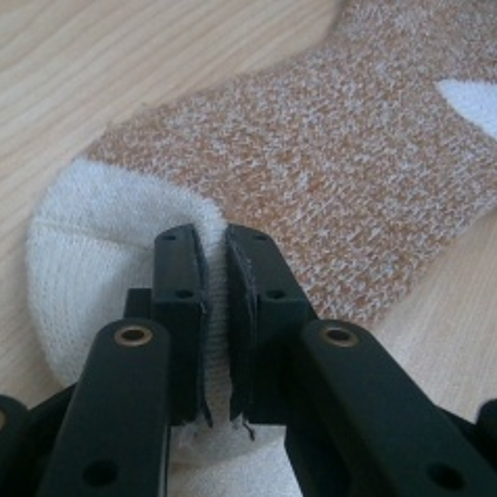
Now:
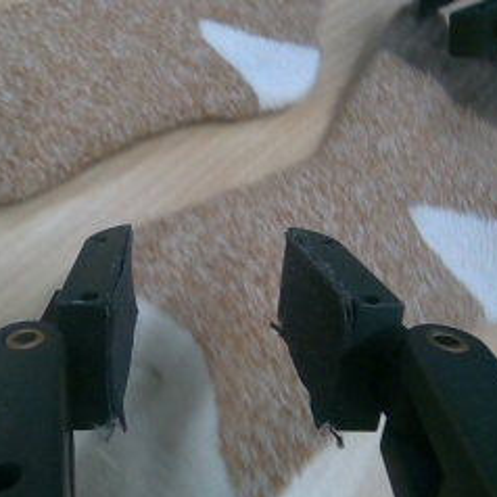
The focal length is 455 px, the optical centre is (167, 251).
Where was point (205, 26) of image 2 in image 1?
out of view
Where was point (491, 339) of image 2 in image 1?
out of view
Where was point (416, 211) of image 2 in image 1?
[443, 85]
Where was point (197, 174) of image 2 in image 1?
[198, 69]
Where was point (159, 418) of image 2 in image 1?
hidden
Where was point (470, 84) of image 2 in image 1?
out of view
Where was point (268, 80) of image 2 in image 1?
out of view
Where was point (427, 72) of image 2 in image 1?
out of view
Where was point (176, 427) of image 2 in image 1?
hidden
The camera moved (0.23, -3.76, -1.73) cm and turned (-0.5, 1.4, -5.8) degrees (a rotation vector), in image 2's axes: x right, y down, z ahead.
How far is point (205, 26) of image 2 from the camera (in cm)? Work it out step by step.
Same point in image 1: out of view, so can't triangulate
Estimated depth ≈ 22.2 cm
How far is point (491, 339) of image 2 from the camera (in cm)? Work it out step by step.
Same point in image 1: out of view, so can't triangulate
Estimated depth ≈ 18.2 cm
